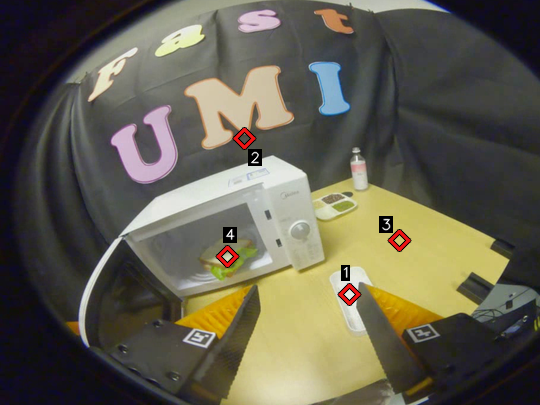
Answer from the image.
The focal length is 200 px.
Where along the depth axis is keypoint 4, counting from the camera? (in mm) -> 415 mm.
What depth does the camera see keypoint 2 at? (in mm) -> 667 mm.
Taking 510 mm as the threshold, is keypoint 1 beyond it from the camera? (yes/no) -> No.
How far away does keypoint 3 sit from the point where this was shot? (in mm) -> 382 mm.
